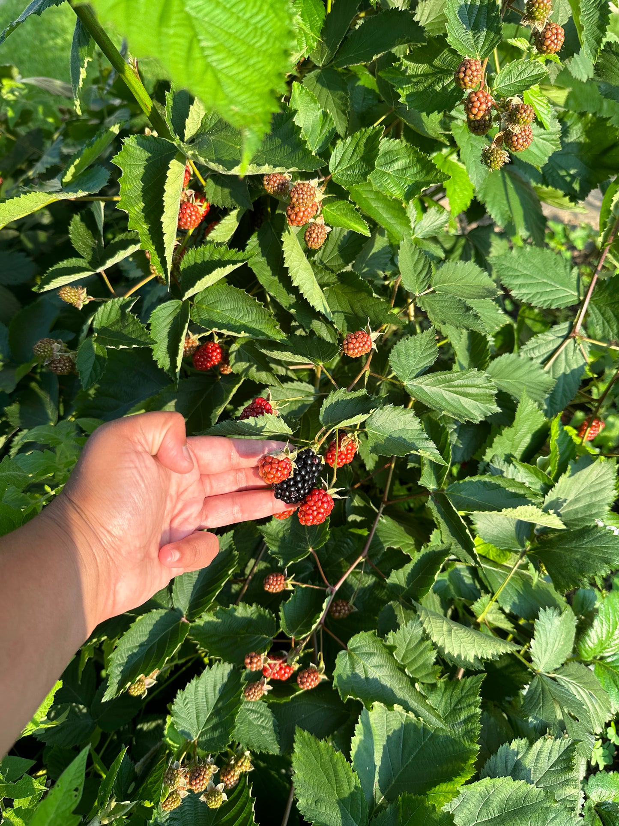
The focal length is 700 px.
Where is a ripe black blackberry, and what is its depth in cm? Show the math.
Location: (300, 478)
Opposite edges: (284, 501), (315, 454)
Span in pixels = sqrt((315 - 284)^2 + (501 - 454)^2) = 56 px
Real span: about 2.7 cm
Depth = focal length * real span / span in pixels = 700 * 2.7 / 56 = 33.8 cm
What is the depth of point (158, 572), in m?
0.368
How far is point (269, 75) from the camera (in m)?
0.172
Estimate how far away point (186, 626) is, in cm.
36.2
